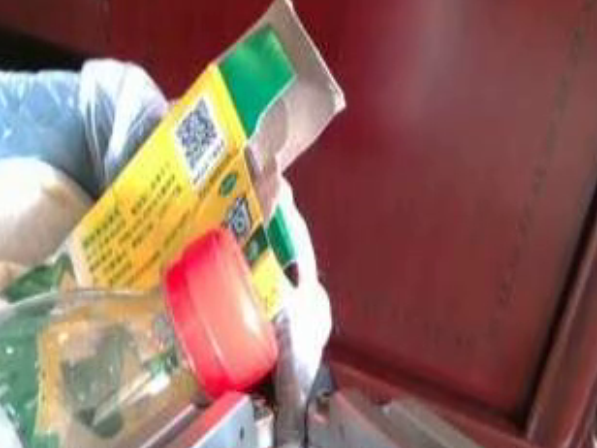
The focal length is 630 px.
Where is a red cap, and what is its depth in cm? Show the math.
Pixel: (225, 332)
Endpoints: (177, 331), (256, 298)
Size in pixels = sqrt((256 - 177)^2 + (331 - 298)^2) = 86 px
Real size: about 2.0 cm
Depth = focal length * real size / size in pixels = 630 * 2.0 / 86 = 14.7 cm
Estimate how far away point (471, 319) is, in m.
0.579
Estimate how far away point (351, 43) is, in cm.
54.0
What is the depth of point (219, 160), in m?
0.208
